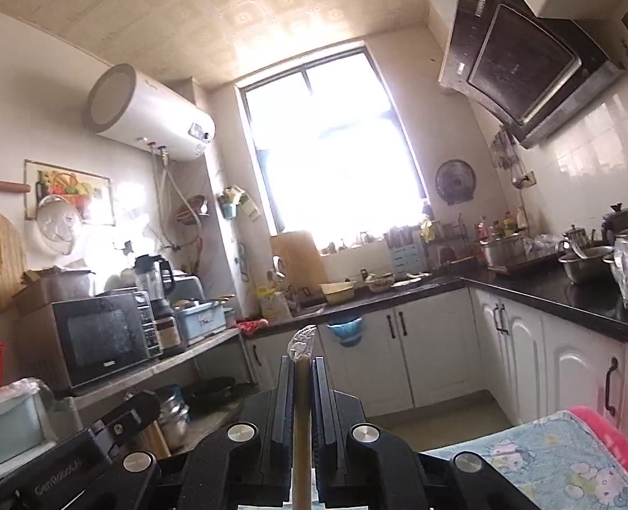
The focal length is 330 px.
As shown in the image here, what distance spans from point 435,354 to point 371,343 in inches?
13.46

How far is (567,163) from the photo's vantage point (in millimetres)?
1140

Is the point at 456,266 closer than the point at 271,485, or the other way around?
the point at 271,485

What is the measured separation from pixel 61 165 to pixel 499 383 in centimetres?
232.1

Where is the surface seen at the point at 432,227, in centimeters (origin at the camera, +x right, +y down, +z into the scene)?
(76.5, -19.1, 206.8)

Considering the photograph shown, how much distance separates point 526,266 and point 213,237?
1.81 metres

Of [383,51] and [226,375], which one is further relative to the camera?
[383,51]

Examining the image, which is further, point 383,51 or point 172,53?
point 383,51

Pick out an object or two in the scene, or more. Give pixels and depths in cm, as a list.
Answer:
- black counter (576, 304): 54.1 cm

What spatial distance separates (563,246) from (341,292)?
4.388ft

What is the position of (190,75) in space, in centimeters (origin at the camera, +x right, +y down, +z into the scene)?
(-94.3, -143.6, 222.9)

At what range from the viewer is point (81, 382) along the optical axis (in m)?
0.75

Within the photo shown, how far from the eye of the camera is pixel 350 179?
236.3 centimetres

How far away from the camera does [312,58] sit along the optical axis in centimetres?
241.7

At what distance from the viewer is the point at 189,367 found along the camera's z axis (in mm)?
1767

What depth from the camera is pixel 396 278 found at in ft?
6.85

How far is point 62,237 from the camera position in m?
1.11

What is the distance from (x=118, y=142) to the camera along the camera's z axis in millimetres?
1683
